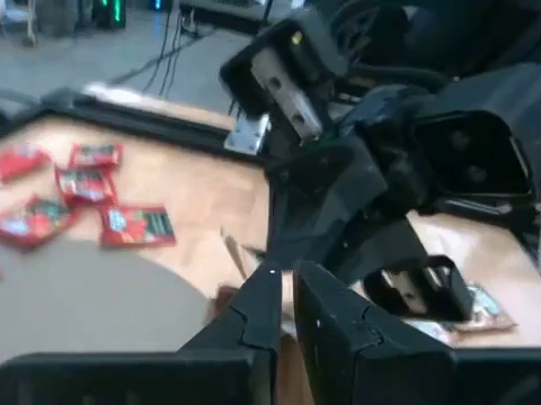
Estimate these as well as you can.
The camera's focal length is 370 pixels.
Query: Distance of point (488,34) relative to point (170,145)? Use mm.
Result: Estimated: 443 millimeters.
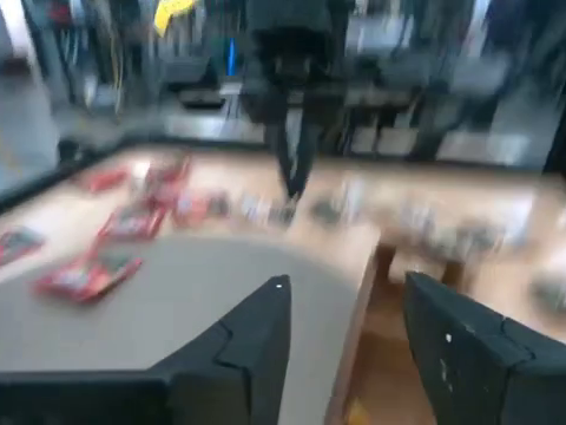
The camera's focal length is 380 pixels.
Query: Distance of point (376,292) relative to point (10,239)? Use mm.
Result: Estimated: 401 millimeters.
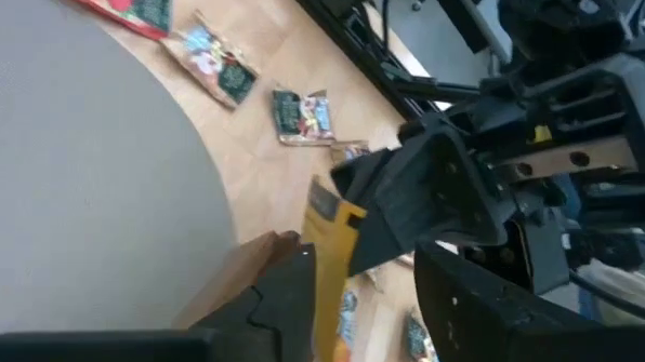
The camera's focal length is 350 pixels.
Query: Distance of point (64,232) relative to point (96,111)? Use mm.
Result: Estimated: 81 millimeters.
